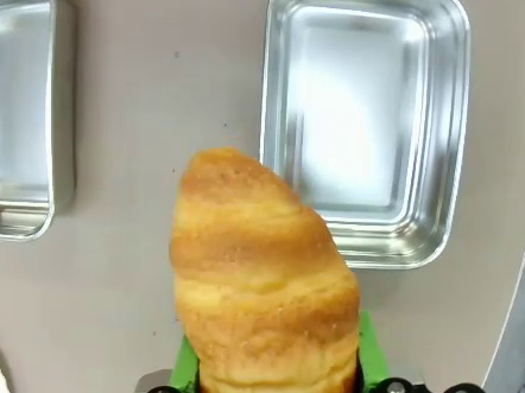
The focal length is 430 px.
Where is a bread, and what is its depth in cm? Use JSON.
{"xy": [265, 286], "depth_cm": 11.0}
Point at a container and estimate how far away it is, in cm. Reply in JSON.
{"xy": [366, 96], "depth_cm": 29.4}
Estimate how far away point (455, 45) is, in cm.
24.1
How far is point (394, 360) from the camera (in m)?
0.36
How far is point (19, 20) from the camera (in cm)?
27.5
